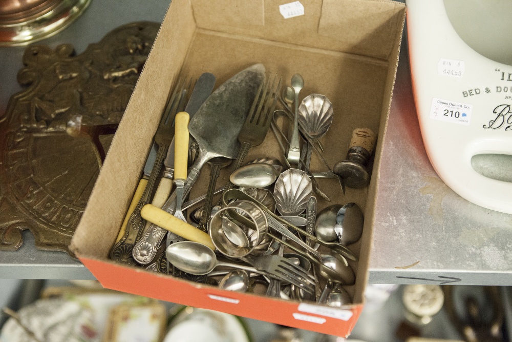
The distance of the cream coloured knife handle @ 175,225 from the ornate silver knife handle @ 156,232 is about 0.022m.
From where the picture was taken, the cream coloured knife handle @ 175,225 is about 0.529m away.
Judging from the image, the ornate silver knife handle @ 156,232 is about 0.112m long.
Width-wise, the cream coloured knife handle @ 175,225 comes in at 0.015m.
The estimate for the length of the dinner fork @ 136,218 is 0.198m.
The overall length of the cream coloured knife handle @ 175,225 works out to 0.083m.
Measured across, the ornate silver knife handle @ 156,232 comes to 0.022m.
